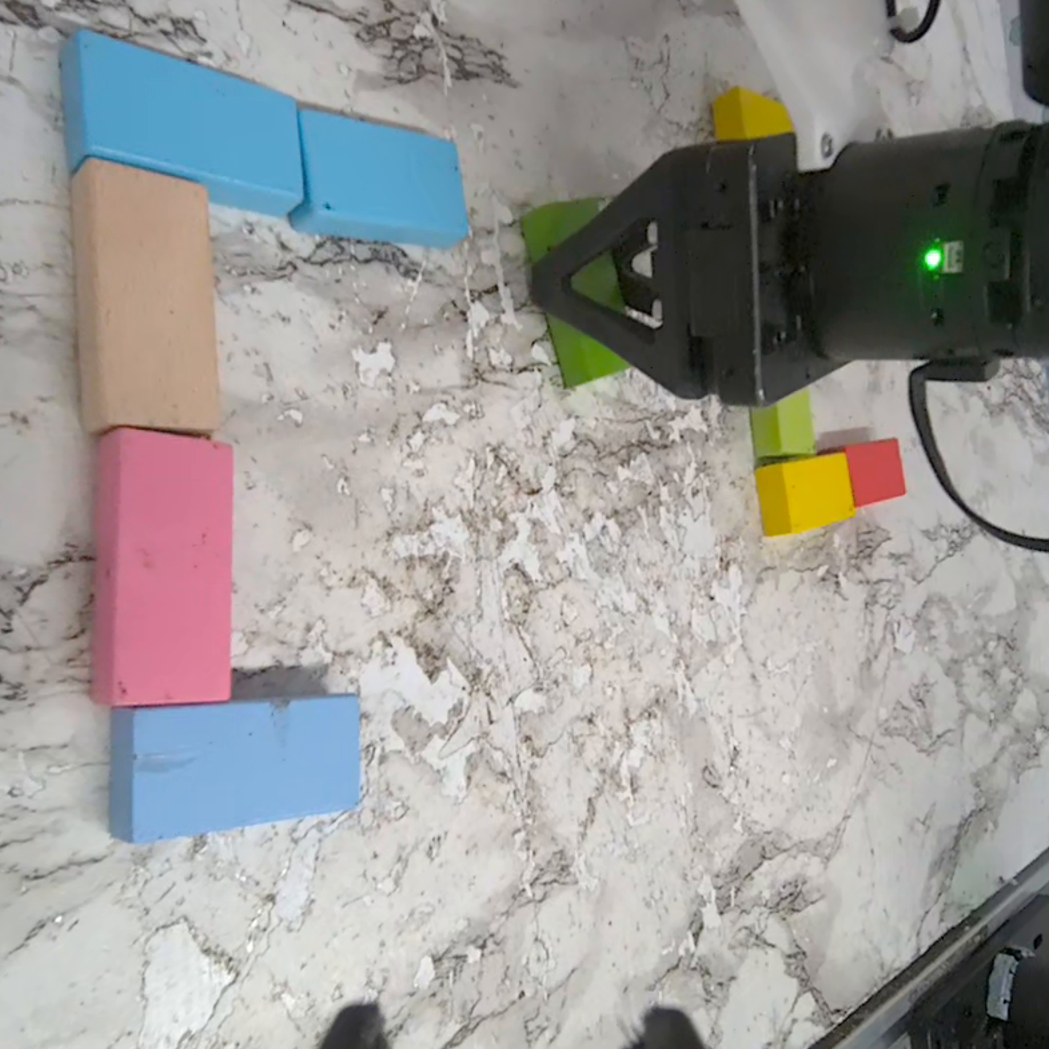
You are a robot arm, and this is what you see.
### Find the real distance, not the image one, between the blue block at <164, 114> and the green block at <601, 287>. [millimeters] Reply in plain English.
The distance of the blue block at <164, 114> from the green block at <601, 287> is about 144 millimeters.

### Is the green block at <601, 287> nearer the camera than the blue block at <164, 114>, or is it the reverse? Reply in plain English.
Looking at the green block at <601, 287> and the blue block at <164, 114>, what sits nearer the lens is the blue block.

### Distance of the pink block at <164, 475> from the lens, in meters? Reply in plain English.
The camera is separated from the pink block at <164, 475> by 0.213 meters.

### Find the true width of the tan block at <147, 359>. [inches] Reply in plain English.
A gripper closing on the tan block at <147, 359> needs an opening of about 1.2 inches.

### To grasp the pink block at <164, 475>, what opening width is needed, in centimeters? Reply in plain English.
The pink block at <164, 475> is roughly 3.0 centimeters across.

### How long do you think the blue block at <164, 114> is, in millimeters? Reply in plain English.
Physically, the blue block at <164, 114> is about 60 millimeters in length.

